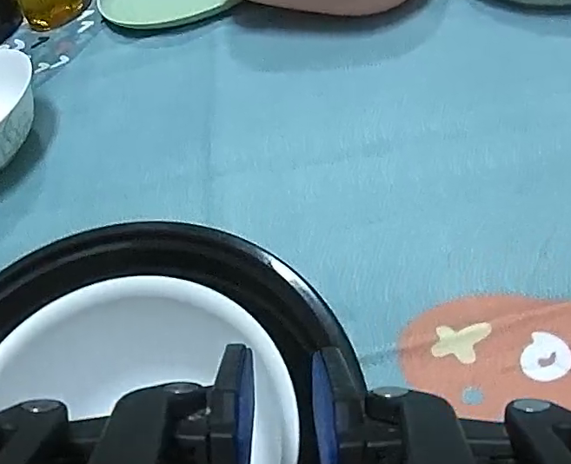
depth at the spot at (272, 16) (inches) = 14.3
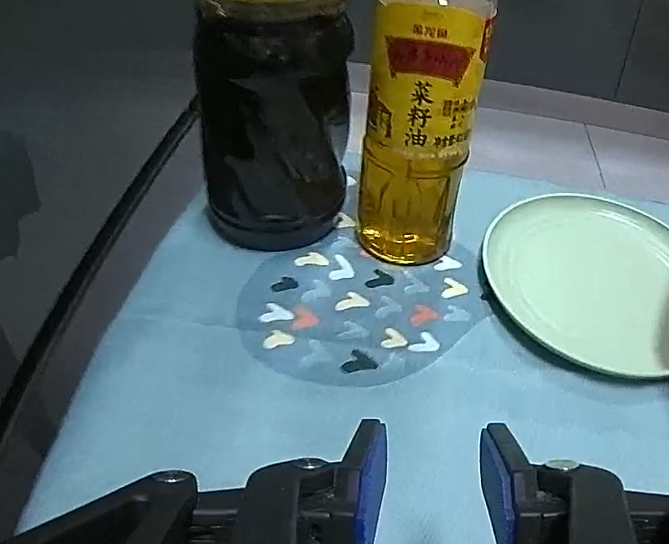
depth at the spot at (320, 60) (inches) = 10.5
